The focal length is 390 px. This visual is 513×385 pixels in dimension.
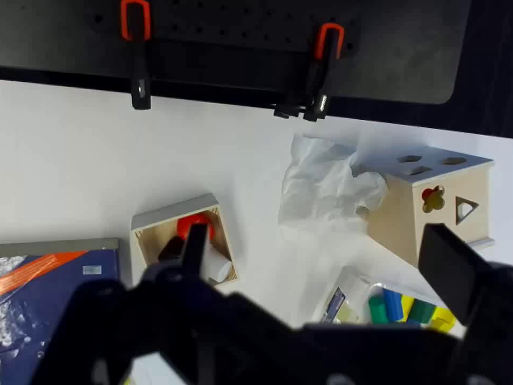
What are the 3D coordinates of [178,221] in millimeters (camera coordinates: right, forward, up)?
(-120, 599, -43)

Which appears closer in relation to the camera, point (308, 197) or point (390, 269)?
point (308, 197)

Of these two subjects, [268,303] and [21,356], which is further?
[268,303]

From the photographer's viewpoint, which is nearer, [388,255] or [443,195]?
[443,195]

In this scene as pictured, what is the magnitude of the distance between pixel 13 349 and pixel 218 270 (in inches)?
12.67

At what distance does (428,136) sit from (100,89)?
0.56 m

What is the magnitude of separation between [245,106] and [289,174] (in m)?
0.13

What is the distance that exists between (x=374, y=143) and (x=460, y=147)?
17.8 centimetres

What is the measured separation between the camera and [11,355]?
22.26 inches

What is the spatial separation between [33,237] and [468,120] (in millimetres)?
1831

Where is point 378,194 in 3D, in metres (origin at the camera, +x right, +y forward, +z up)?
(0.193, 0.632, -0.003)

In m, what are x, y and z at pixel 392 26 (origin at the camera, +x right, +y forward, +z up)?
(0.172, 0.506, 0.211)

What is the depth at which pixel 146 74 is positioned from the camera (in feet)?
1.45

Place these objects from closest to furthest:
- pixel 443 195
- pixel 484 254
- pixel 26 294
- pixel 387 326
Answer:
pixel 387 326
pixel 26 294
pixel 443 195
pixel 484 254

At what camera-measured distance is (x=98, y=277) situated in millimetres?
574

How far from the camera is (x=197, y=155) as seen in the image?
615 millimetres

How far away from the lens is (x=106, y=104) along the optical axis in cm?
56.0

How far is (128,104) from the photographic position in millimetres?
568

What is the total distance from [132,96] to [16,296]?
1.107ft

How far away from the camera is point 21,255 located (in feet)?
1.77

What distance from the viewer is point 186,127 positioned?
1.966 ft

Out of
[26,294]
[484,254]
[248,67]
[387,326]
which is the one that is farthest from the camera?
[484,254]

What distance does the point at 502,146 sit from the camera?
76.7 cm
